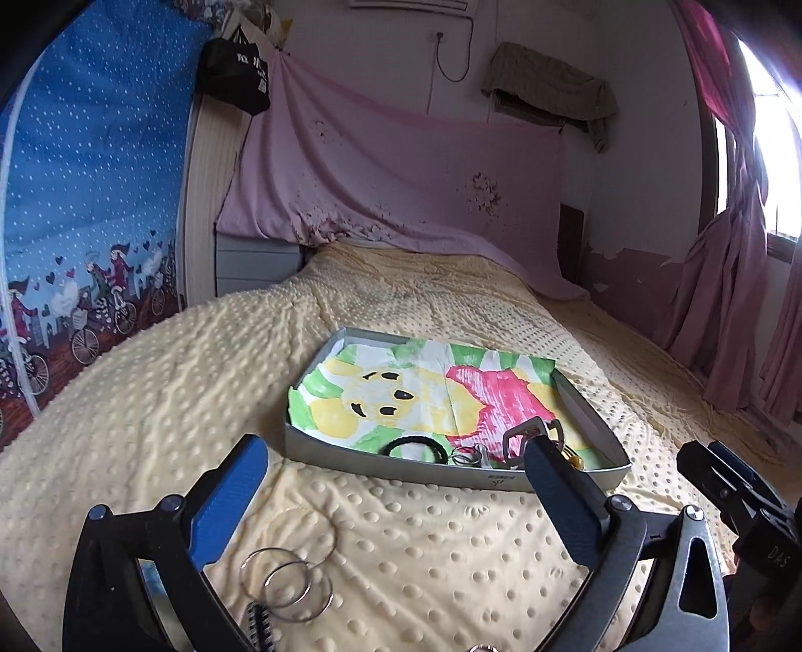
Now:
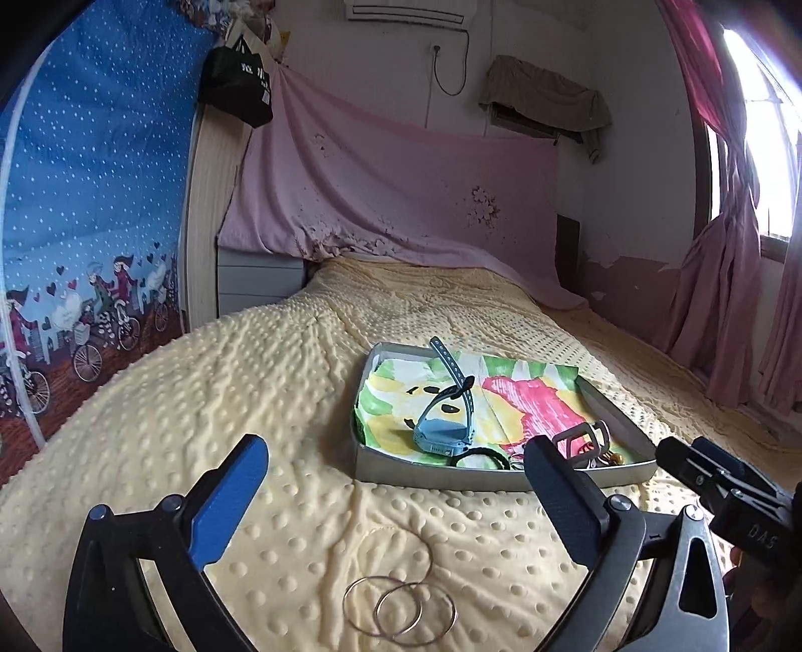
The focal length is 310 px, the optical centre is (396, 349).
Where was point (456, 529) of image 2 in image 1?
[368, 519]
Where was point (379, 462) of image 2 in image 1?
[307, 444]
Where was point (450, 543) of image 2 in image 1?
[355, 531]
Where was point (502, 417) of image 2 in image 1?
[458, 407]
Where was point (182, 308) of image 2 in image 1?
[180, 293]
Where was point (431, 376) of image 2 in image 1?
[394, 363]
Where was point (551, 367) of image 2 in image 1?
[525, 359]
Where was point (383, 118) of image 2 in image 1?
[384, 104]
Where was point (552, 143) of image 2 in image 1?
[556, 131]
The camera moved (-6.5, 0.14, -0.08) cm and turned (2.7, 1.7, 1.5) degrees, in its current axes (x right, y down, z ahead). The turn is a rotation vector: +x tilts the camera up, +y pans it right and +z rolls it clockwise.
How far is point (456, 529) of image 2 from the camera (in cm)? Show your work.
In image 1: (368, 519)
Lens distortion: too large to triangulate
Depth by eye ~ 19.1 cm
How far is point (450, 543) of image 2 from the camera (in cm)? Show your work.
In image 1: (355, 531)
Lens distortion: too large to triangulate
Depth by eye ~ 17.6 cm
